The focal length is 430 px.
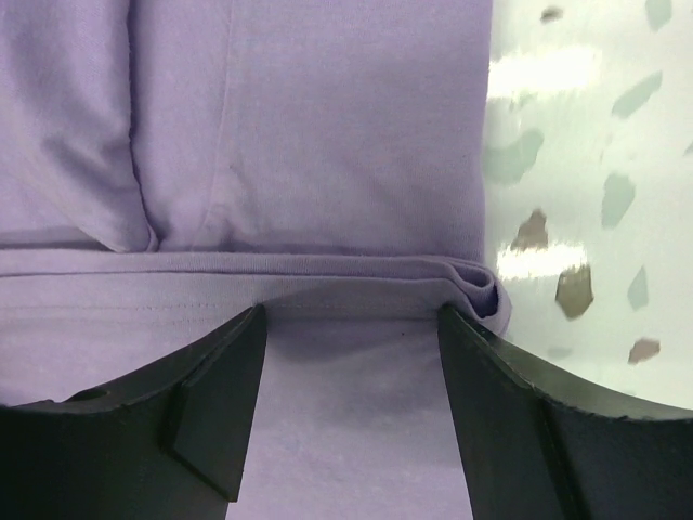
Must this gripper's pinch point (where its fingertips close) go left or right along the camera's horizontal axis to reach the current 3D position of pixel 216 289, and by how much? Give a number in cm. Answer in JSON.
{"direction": "left", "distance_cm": 4.7}

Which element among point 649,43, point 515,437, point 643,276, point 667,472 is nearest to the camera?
point 667,472

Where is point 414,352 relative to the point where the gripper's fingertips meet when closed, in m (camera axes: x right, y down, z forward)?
(0.022, 0.012, 0.001)

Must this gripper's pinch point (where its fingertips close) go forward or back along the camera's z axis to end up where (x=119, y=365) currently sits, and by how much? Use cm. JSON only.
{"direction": "forward", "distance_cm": 1.9}

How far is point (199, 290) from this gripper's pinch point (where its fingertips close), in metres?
0.054

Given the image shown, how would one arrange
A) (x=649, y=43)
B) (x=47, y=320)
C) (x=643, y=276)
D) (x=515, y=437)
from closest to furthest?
(x=515, y=437), (x=649, y=43), (x=643, y=276), (x=47, y=320)

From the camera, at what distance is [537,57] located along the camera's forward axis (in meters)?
0.124

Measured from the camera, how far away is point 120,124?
134 mm

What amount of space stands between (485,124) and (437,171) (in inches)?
0.81

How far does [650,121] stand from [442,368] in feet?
0.331

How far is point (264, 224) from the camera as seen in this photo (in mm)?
145

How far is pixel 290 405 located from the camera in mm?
164

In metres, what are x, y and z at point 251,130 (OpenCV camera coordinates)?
(-0.033, -0.044, 0.136)

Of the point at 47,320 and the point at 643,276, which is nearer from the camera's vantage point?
the point at 643,276

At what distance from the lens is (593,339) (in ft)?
0.492

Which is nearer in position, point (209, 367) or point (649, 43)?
point (209, 367)

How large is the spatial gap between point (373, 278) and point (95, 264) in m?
0.101

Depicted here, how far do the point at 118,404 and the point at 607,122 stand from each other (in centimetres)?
14.4

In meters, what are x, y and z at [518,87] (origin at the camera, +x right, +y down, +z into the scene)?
(0.049, -0.054, 0.127)

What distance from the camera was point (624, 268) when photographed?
0.461 ft

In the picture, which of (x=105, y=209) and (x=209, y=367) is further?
(x=105, y=209)

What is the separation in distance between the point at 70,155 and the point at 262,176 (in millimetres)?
59

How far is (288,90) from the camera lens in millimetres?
132

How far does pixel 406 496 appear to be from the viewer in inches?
6.69

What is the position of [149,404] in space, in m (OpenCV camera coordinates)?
(-0.033, 0.022, 0.067)

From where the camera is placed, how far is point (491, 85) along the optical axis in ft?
0.419

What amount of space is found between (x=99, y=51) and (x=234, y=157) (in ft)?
0.159
